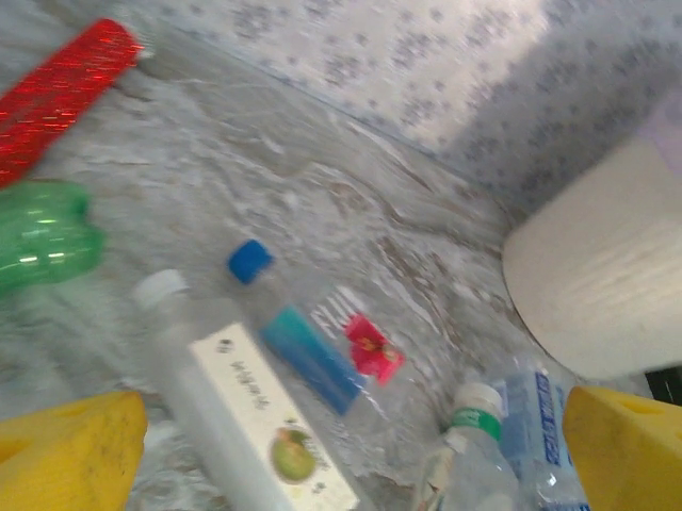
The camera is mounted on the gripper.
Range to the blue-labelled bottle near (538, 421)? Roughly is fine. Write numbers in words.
thirteen inches

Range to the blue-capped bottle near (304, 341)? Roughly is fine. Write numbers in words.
eleven inches

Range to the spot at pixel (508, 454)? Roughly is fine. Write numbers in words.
thirteen inches

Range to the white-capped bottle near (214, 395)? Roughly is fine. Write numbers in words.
nine inches

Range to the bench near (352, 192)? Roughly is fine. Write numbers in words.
eighteen inches

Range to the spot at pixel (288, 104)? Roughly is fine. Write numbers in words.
nineteen inches

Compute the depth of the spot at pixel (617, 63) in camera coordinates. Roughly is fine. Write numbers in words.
nineteen inches

